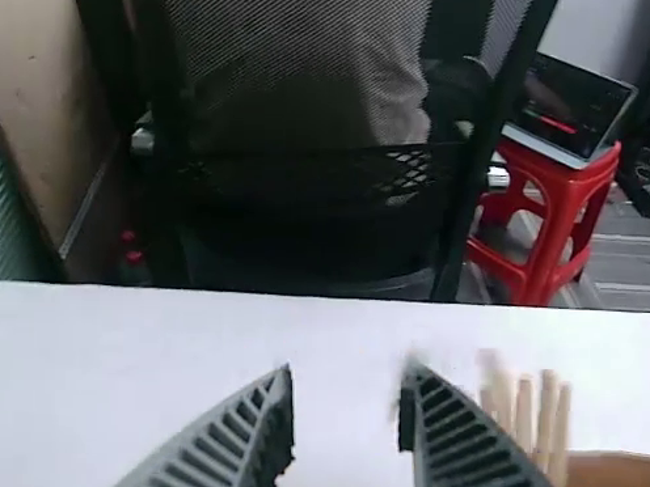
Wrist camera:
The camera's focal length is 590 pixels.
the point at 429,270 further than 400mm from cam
yep
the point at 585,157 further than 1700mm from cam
nope
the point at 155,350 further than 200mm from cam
yep
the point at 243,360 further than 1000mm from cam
nope
